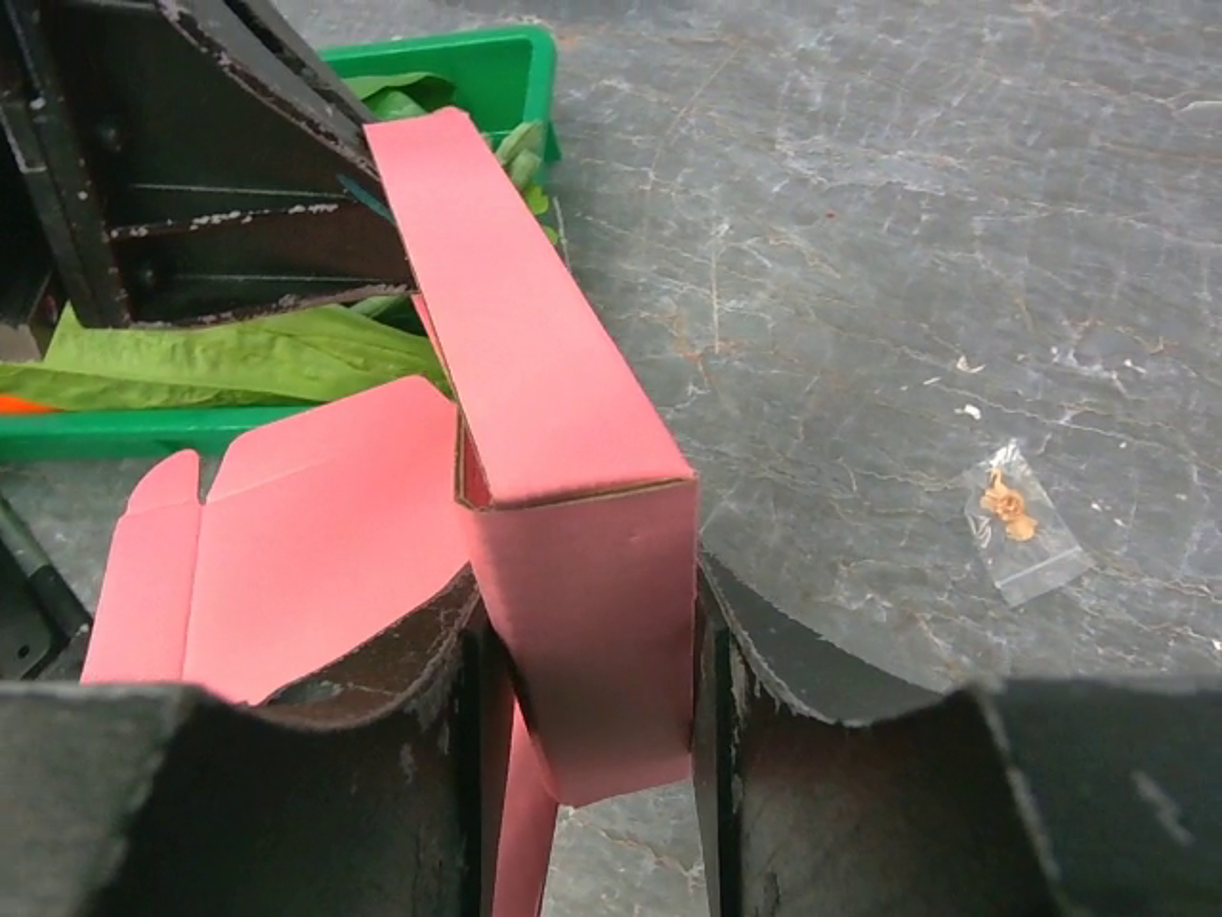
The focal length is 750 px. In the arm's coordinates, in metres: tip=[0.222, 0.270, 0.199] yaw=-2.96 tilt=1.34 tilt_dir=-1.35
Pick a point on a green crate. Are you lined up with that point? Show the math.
Green crate: at (499, 67)
Spot straight below the gripper: (596, 551)
Error right in the picture ≈ -0.075 m
Error up in the picture ≈ 0.335 m
Picture right, in the arm's axes = (cos(yaw), sin(yaw)) = (cos(-2.96), sin(-2.96)) = (-0.984, -0.181)
Picture up, in the arm's axes = (-sin(yaw), cos(yaw)) = (0.181, -0.984)
Move = error right × picture right + error up × picture up = -0.075 × (-0.984, -0.181) + 0.335 × (0.181, -0.984) = (0.134, -0.316) m
Goal = tip + move = (0.222, 0.270) + (0.134, -0.316) = (0.356, -0.046) m
Length of the move = √(0.134² + (-0.316)²) = 0.343 m
Lined up (within 0.02 m)? 0.343 ≥ 0.02, so no
